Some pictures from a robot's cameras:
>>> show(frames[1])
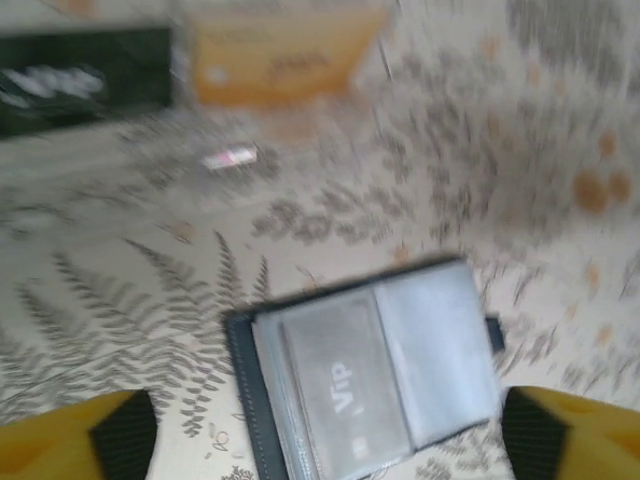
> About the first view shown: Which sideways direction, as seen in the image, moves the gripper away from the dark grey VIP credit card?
right
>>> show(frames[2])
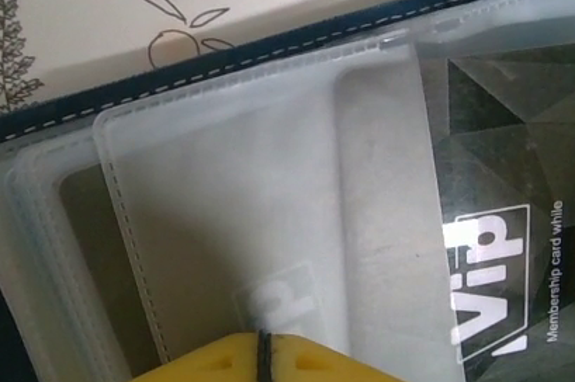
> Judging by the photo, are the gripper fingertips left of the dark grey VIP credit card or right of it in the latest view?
left
